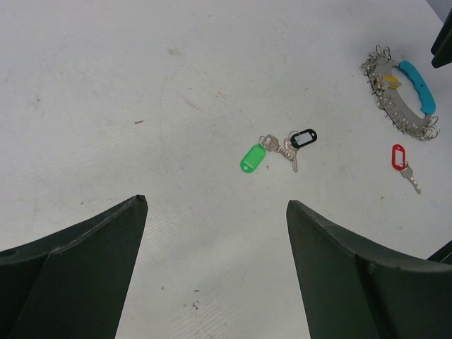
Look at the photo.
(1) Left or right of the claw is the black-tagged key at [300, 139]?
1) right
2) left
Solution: 1)
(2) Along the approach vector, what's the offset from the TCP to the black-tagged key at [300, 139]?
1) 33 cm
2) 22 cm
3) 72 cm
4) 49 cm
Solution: 2)
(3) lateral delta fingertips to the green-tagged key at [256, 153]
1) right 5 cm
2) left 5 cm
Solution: 1)
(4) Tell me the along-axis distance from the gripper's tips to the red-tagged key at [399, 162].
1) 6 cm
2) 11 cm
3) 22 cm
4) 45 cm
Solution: 3)
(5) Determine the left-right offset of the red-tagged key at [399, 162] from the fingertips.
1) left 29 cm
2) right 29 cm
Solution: 2)
